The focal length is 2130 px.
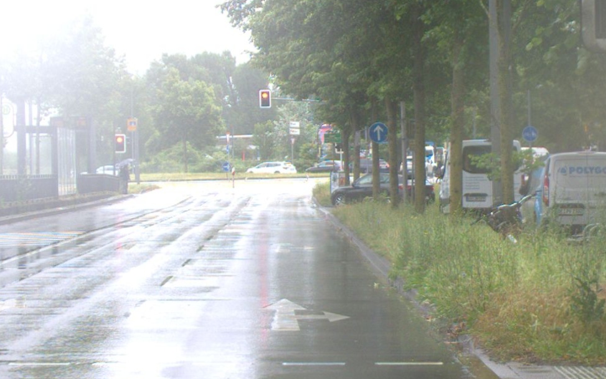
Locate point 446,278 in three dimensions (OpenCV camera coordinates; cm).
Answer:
(156, 96, 2321)

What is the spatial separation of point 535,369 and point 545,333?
1035 millimetres

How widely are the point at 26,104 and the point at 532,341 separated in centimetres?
5690

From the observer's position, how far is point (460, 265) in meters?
23.2

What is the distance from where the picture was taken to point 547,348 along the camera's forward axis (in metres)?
16.2

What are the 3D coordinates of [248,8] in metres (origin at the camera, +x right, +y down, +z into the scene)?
(-1.20, -3.94, 46.82)

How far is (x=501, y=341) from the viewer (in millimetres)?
17162

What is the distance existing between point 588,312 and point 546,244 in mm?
8759

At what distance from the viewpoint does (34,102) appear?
72.3 metres

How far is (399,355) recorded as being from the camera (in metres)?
62.5

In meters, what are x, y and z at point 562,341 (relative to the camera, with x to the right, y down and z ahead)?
(1.97, 1.15, 16.19)

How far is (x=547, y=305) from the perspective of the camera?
1696cm

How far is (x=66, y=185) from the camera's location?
7497cm

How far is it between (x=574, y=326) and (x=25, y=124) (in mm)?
57187

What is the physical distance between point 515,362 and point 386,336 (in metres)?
46.4

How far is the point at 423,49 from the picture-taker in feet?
159

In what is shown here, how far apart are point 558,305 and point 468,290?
13.2ft

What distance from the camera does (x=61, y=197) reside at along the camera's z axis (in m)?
71.9
